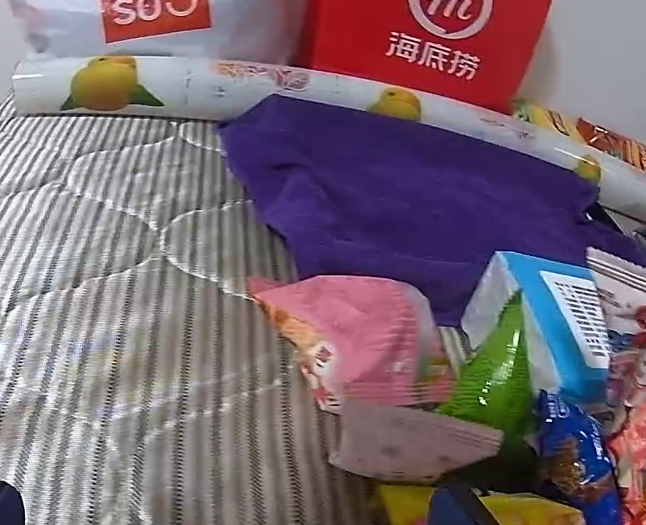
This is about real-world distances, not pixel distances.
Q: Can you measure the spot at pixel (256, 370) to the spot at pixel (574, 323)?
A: 0.162m.
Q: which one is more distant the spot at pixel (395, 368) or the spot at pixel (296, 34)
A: The spot at pixel (296, 34).
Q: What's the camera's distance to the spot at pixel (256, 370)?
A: 0.226m.
